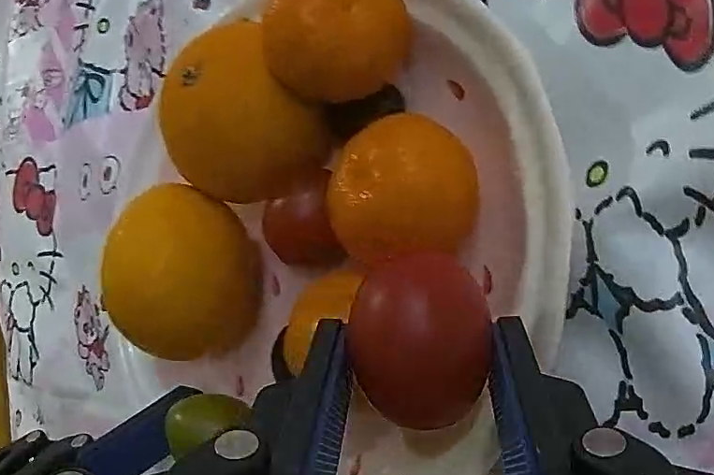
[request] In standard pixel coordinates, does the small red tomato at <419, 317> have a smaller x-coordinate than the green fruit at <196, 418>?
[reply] no
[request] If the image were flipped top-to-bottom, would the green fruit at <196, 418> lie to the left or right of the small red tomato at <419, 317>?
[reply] left
